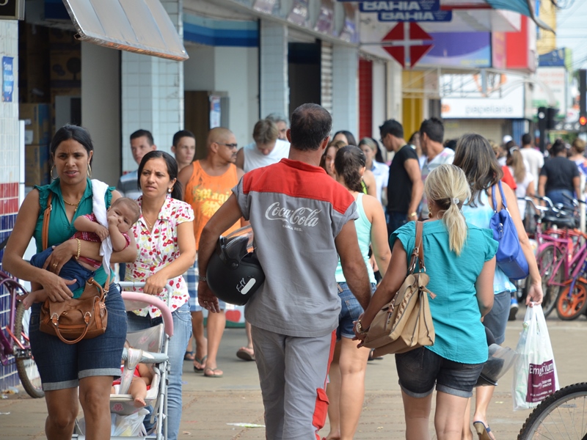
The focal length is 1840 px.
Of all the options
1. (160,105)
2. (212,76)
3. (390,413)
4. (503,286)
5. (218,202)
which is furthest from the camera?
(212,76)

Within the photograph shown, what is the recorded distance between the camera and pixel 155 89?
19969 millimetres

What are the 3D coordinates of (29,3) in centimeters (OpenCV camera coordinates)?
(-278, -228, 1941)

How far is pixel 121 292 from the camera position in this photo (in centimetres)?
944

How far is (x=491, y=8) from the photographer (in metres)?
31.1

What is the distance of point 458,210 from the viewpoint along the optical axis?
8.59 m

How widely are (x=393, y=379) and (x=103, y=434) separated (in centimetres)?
697

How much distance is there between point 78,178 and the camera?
27.8 feet

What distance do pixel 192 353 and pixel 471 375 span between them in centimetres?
802

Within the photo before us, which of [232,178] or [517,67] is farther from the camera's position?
[517,67]

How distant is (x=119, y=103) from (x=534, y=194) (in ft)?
25.0

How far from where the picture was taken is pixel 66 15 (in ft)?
63.5

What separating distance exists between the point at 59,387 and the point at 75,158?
3.46ft

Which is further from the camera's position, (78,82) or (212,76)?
(212,76)

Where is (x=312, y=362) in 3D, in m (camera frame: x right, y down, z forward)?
(0.08, 0.62, 7.96)

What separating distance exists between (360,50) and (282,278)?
29.7 meters

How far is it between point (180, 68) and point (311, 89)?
15.2m

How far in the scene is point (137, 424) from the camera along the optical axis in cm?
920

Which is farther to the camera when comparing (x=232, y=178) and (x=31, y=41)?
(x=31, y=41)

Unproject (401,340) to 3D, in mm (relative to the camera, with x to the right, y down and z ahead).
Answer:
(483, 539, 8234)

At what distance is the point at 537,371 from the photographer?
10.3m

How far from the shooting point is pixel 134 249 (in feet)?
28.3

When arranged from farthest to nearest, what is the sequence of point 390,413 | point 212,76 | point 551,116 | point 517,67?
point 517,67 → point 551,116 → point 212,76 → point 390,413
